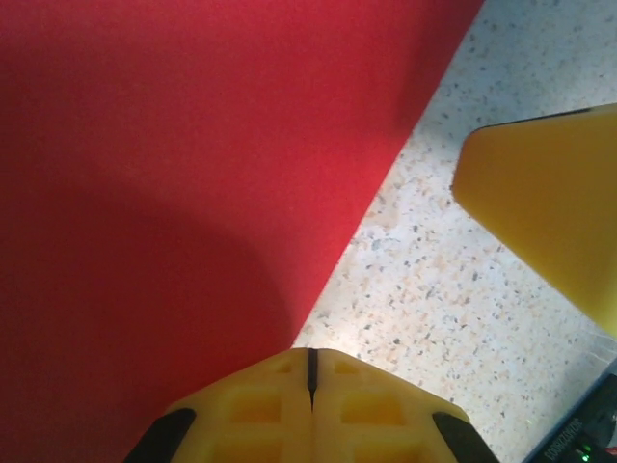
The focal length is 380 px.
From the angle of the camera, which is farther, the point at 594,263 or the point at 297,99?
the point at 297,99

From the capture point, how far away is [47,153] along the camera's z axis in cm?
6.2

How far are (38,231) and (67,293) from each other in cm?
1.3

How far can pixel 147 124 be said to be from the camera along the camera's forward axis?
0.07 meters

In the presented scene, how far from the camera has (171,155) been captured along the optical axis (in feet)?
0.24

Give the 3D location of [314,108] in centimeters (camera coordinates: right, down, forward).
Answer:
(0.2, -2.9, 9.0)

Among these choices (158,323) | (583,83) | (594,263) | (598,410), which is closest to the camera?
(594,263)

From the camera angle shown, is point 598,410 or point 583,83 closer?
point 583,83

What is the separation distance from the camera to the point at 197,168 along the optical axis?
0.252 feet

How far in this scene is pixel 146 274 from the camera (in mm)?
76

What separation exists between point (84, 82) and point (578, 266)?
0.280 feet

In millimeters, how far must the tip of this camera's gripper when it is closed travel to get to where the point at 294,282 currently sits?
22

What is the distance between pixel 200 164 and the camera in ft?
0.25

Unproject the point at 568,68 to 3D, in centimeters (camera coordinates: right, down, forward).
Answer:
(11.1, -7.0, 15.9)

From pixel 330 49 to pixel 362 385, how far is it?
0.07 meters

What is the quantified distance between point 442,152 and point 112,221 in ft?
0.33

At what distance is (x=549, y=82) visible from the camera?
0.15 metres

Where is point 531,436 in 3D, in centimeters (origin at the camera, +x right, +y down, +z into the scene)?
(14.3, 13.1, 23.7)

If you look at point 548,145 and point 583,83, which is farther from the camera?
point 583,83

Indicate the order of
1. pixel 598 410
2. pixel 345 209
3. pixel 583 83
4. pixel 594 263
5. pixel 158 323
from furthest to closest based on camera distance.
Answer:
pixel 598 410
pixel 583 83
pixel 345 209
pixel 158 323
pixel 594 263

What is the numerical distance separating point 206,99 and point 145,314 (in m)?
0.05

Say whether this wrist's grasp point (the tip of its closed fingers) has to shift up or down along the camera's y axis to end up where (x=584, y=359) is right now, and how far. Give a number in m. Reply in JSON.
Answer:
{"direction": "down", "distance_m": 0.058}

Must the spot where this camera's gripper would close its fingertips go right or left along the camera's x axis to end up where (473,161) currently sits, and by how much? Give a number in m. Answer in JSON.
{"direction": "right", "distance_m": 0.031}

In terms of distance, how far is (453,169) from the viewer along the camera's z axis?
0.420 ft

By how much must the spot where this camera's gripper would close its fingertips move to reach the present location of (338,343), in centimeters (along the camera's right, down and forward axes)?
(0.8, 0.0, 2.2)

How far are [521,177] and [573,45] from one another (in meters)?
0.14

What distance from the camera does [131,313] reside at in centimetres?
7.6
